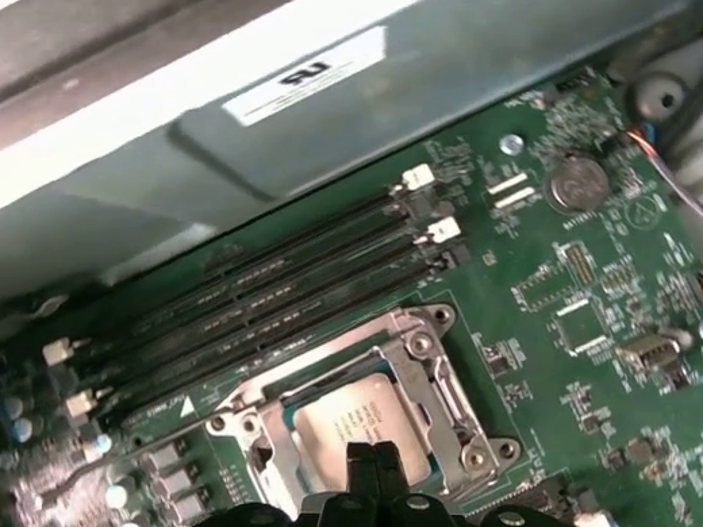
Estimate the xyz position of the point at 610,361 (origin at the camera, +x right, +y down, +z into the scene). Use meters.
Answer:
(0.097, 0.037, 0.203)

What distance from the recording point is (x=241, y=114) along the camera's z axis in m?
0.098

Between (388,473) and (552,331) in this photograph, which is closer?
(388,473)

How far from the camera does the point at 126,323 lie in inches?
8.03

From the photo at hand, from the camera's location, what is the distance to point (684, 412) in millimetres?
203

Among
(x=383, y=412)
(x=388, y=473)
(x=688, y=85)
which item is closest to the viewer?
(x=388, y=473)

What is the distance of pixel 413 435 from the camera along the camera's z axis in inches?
7.68

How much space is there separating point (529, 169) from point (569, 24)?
0.209 ft

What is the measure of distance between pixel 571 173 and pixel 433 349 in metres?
0.082

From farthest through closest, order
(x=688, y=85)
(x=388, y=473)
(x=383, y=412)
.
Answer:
(x=688, y=85)
(x=383, y=412)
(x=388, y=473)

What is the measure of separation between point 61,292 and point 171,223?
48 millimetres

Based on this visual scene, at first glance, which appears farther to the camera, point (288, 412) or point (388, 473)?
point (288, 412)

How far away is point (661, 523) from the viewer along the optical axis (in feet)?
0.665

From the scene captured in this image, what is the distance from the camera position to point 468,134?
203 millimetres

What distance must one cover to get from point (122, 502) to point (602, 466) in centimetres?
17.9

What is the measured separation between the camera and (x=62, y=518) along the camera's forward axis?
0.205 metres

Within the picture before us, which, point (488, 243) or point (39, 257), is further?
point (488, 243)

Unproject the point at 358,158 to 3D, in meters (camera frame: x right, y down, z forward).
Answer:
(0.003, -0.038, 0.196)

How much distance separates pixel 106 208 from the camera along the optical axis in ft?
0.430

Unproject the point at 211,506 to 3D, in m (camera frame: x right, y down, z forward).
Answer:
(-0.053, 0.093, 0.203)

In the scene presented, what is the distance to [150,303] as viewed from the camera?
0.204 meters

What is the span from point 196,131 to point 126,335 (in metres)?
0.134

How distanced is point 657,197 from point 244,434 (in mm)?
178
